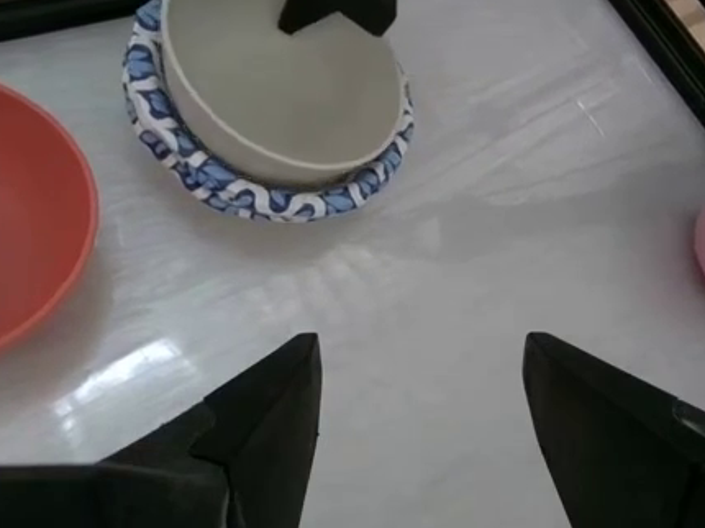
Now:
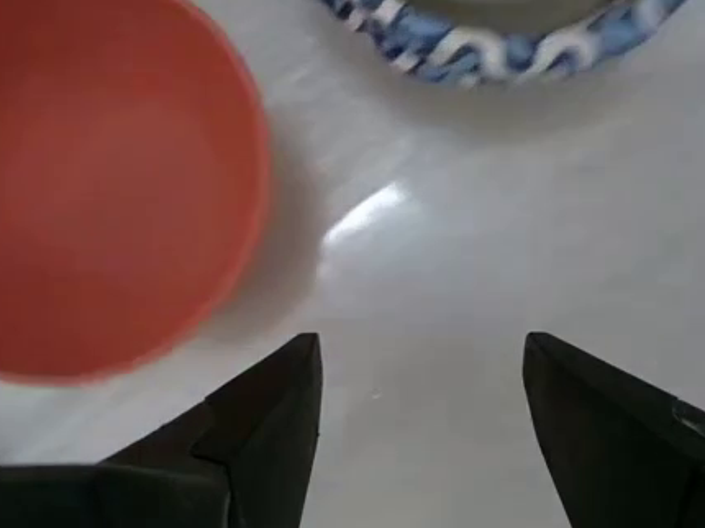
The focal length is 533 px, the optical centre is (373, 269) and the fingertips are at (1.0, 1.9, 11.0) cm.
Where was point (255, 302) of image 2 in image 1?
[32, 358]
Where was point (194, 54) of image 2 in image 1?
[44, 157]
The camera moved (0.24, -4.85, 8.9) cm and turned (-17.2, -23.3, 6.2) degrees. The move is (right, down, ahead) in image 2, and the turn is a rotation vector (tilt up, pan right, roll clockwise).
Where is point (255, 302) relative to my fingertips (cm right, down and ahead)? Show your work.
Match in image 1: (32, 358)
Lens distortion: small
With the camera's turn undone = (32, 358) rotated by (17.2, 23.3, -6.2) degrees = (290, 214)
Parallax in y = 214 - 302 = -88 px
Pixels from centre = 214 - 269 = -55 px
Depth = (focal length * move down - pixels from centre * move ahead) / parallax = (533 * (-4.85) - (-55) * 8.9) / (-88) = (-2585.05 - (-489.5)) / (-88) = -2095.55 / (-88) = 23.8 cm
Right of the camera = (x - centre x) * depth / focal length = (255 - 373) * 23.8 / 533 = -5.3 cm
Down from the camera = (y - centre y) * depth / focal length = (302 - 269) * 23.8 / 533 = 1.5 cm
Offset = (right, down, depth) - fingertips = (-5.3, 1.5, 23.8) - (1.0, 1.9, 11.0) = (-6.3, -0.4, 12.8) cm
Would closing now pinch that exact spot? no
